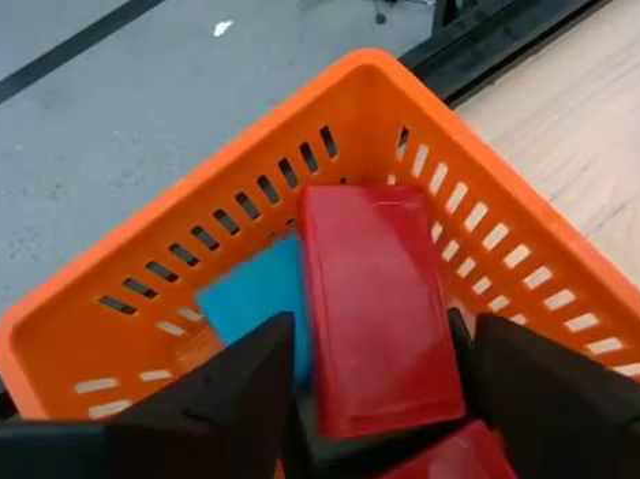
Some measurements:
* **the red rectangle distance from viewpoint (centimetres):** 10.5
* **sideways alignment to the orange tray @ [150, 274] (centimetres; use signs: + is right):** -5.8
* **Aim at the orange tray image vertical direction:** up
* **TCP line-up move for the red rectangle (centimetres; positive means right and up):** (-0.3, +0.7)
